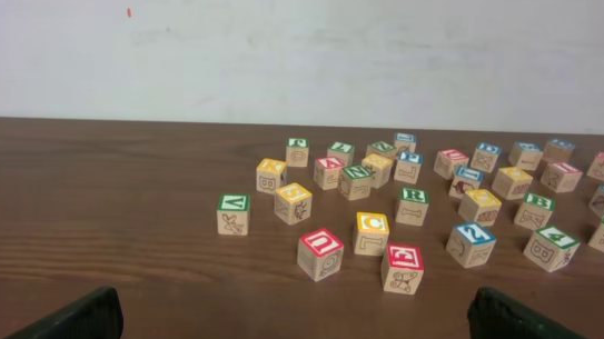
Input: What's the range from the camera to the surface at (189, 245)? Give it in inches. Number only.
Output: 13.8
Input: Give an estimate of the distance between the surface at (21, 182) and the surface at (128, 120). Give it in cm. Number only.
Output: 20.9
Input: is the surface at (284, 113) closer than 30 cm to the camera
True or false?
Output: false
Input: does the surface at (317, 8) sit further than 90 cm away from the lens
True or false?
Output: false
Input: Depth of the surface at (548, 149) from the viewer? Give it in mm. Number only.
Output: 557
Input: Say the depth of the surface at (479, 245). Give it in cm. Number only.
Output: 33.7
